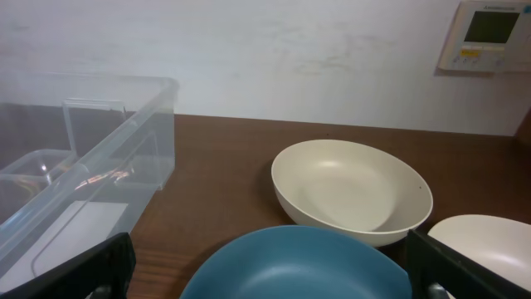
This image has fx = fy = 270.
<question>Swinging the camera right or left would put the white bowl at (351, 191) closer to the centre of view. Which is it?</question>
<answer>right</answer>
<question>Measuring x from the photo's centre, increasing to the right, is the white bowl at (351, 191)'s horizontal error positive or negative?</question>
<answer>positive</answer>
